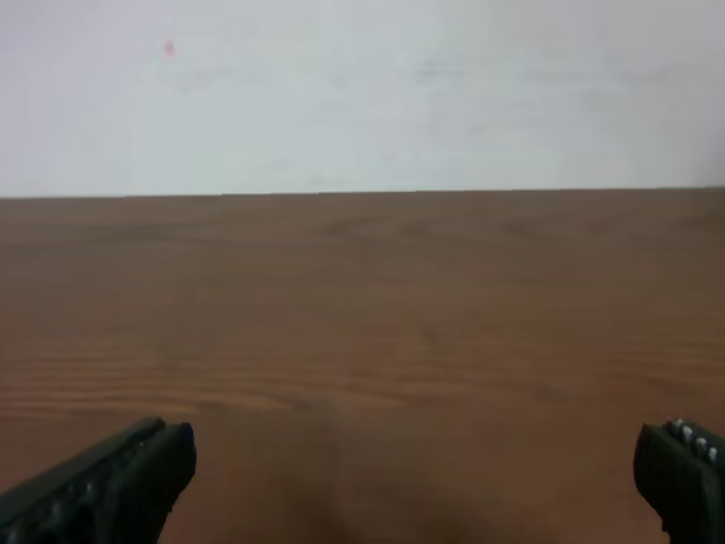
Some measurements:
> From the camera, how far is the wooden side board @ (417, 352)? Report lengths in mm.
About 366 millimetres
